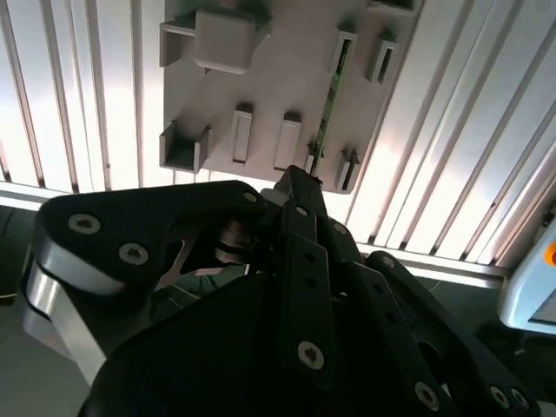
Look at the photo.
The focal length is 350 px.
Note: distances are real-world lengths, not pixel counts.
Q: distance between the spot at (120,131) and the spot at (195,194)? approximately 30.1 cm
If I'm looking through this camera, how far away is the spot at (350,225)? approximately 41.0 cm
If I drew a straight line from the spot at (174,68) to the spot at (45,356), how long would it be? approximately 148.7 cm
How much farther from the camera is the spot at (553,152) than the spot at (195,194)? approximately 24.2 cm
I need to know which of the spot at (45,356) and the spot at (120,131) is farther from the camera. the spot at (45,356)
